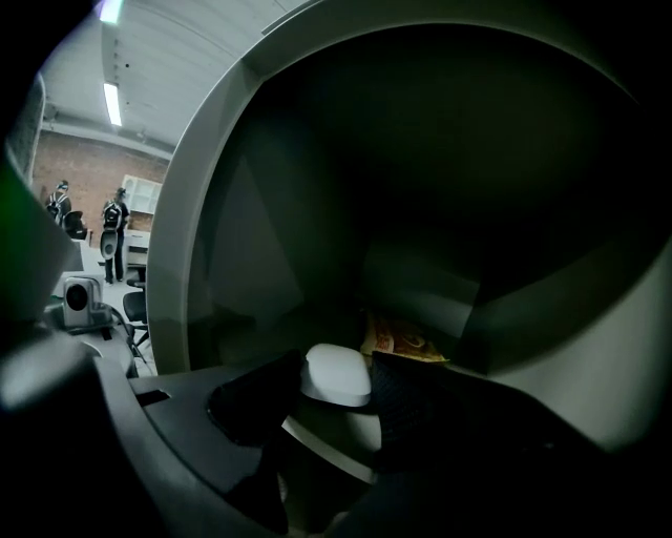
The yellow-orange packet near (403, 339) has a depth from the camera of 18.4 cm.
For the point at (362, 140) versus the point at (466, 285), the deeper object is the point at (466, 285).
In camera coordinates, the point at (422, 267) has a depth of 35.1 cm.
